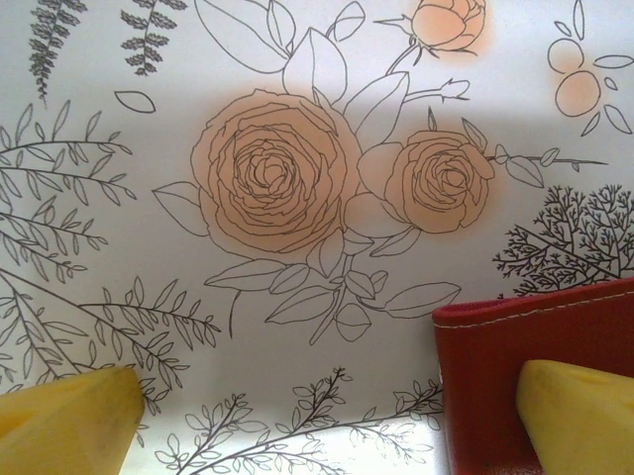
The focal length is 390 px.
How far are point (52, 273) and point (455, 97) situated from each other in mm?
106

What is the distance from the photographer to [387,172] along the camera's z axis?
96 millimetres

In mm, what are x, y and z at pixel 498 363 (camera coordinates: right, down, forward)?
(43, 30, 93)

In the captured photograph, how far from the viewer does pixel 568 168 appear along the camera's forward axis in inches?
3.95

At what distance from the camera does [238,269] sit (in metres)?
0.094

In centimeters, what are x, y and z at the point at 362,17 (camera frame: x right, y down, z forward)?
(1.0, -5.3, 9.2)

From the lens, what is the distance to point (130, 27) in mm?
87

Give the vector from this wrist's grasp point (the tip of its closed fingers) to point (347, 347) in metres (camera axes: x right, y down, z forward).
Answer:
(0.005, -0.006, 0.005)

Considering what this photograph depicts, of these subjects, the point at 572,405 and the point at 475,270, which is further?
the point at 475,270

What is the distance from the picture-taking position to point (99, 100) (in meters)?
0.088

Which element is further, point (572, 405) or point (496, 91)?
point (496, 91)

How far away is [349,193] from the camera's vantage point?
0.095 m

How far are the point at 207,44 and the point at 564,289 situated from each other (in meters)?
0.110

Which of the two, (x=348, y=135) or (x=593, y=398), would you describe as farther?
(x=348, y=135)

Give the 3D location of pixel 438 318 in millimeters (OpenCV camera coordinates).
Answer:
(29, 19, 93)

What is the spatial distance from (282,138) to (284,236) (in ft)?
0.077

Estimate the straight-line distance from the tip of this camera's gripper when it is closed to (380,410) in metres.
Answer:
0.019

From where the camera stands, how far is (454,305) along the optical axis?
100 mm

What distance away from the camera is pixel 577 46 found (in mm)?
98

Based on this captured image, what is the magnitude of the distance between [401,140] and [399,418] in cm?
7.2

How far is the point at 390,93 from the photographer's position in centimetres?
9.4

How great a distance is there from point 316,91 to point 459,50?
0.122ft

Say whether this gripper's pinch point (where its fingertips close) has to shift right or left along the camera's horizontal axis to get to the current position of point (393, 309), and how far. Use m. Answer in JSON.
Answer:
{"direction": "right", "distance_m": 0.017}

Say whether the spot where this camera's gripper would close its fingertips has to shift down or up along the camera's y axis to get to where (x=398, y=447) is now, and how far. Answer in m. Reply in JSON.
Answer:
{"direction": "down", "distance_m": 0.022}

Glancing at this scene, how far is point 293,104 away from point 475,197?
0.169 feet
